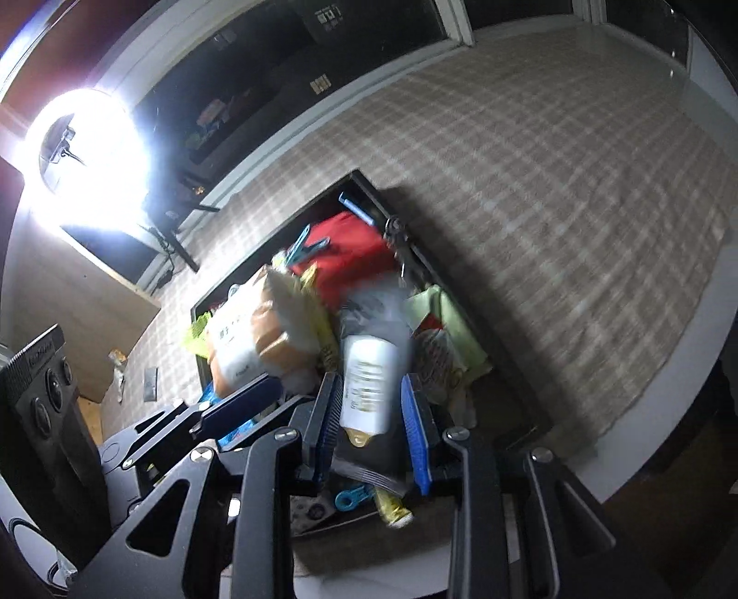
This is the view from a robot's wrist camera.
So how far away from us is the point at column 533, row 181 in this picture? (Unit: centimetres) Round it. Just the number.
26

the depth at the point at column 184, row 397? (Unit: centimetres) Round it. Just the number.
38

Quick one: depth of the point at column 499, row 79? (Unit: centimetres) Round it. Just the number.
34

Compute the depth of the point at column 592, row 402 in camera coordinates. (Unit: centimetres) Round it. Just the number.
18

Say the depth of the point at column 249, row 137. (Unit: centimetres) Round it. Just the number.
47

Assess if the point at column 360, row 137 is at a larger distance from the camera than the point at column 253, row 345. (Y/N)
Y

